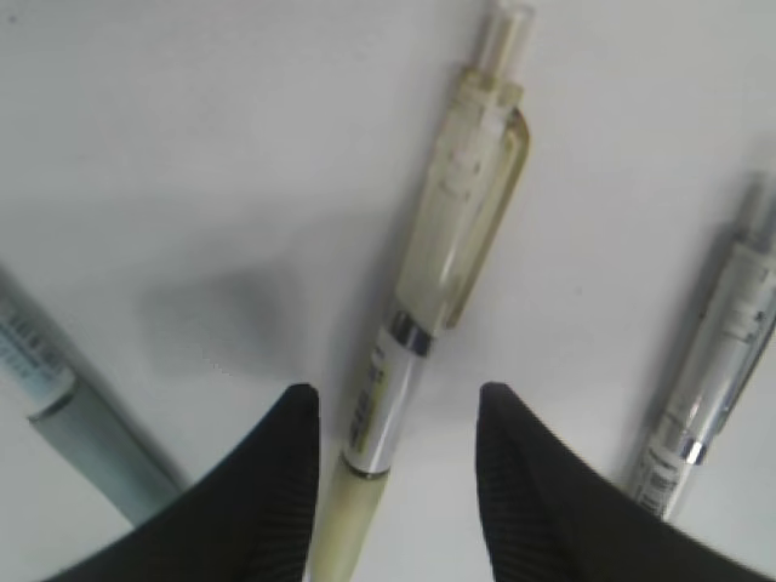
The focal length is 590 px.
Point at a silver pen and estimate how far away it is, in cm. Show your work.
Pixel: (709, 377)
Edge pixels: (696, 329), (761, 357)
Size in the image = sqrt((761 - 696)^2 + (357 - 329)^2) = 71 px
Physical size ≈ 1.4 cm
Depth = focal length * physical size / size in the image = 590 * 1.4 / 71 = 11.6 cm
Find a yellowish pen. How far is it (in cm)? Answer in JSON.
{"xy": [424, 329], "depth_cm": 11.2}
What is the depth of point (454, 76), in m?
0.10
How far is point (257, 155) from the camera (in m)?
0.10
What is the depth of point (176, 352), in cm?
12.3
